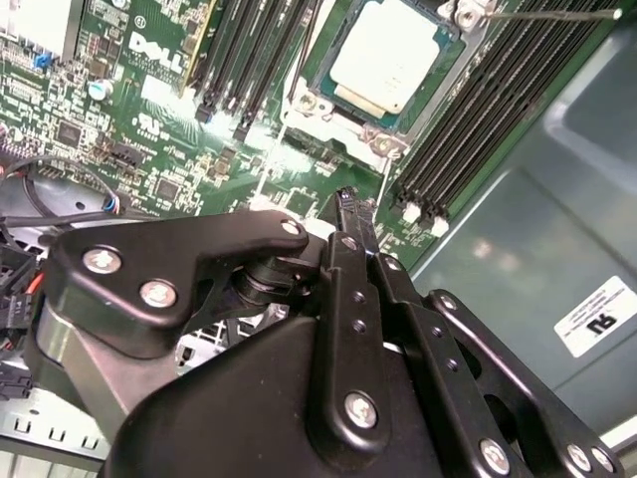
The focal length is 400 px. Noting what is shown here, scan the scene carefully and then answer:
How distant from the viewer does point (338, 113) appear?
20.5 cm

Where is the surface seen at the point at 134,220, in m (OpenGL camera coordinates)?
(-0.111, 0.009, -0.240)

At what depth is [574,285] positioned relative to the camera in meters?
0.15

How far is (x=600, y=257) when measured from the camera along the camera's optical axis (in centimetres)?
15.0

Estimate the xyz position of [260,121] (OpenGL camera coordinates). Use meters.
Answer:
(-0.031, 0.061, -0.212)

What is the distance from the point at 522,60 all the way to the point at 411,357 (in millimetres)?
174

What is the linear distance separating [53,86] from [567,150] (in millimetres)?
259

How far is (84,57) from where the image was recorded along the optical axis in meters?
0.19

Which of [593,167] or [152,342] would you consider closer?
[152,342]

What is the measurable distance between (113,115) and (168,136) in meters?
0.03

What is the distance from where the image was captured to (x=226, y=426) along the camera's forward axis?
5.8cm

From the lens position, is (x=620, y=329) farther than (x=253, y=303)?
Yes

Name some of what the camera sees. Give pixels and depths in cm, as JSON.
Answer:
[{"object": "cpu", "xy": [393, 60], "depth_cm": 18.9}]

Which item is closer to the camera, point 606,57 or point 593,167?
point 593,167

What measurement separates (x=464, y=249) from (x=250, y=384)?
0.19m

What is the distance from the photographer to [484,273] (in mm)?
206

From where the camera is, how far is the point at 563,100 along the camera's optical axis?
0.20 metres

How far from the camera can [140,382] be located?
66 mm
